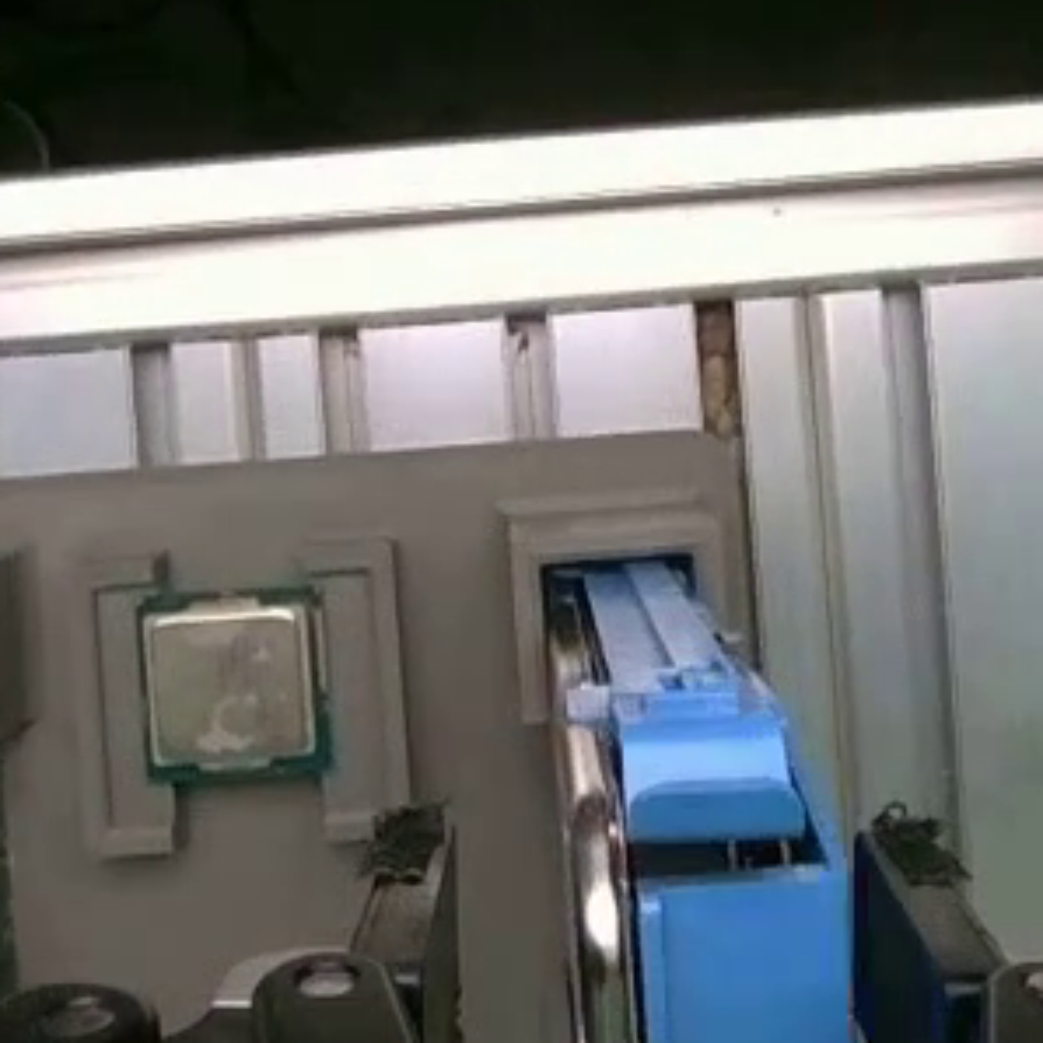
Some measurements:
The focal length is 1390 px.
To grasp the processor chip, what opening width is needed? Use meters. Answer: 0.03m
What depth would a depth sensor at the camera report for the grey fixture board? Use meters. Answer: 0.28m
